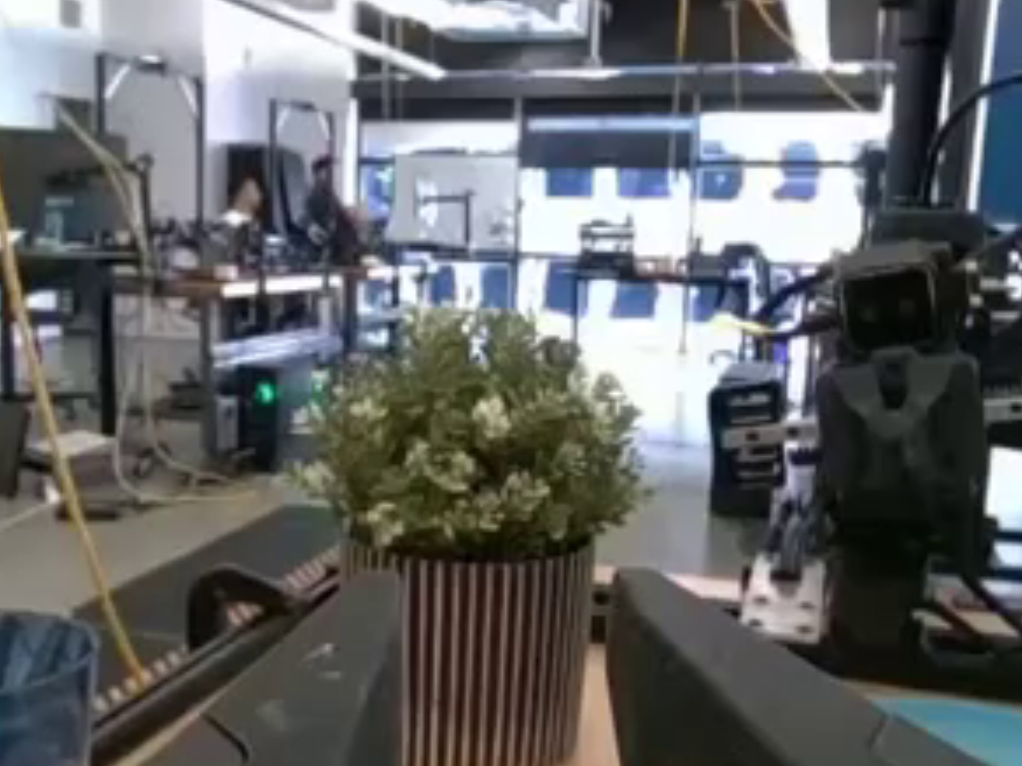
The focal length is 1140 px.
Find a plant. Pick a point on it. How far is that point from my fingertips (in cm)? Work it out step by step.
Where the fingertips would meet: pixel (509, 642), depth ≈ 11.0 cm
Plant: pixel (477, 435), depth ≈ 54.1 cm
Ahead = object depth − fingertip depth = 54.1 − 11.0 = 43.1 cm
Right of the fingertips ≈ 2.5 cm
Down from the fingertips ≈ -2.3 cm
Straight-line distance = √(ahead² + right² + down²) = √(43.1² + 2.5² + (-2.3)²) = 43.2 cm
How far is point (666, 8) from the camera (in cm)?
489.6
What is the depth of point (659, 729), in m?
0.09
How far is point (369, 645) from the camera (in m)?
0.09
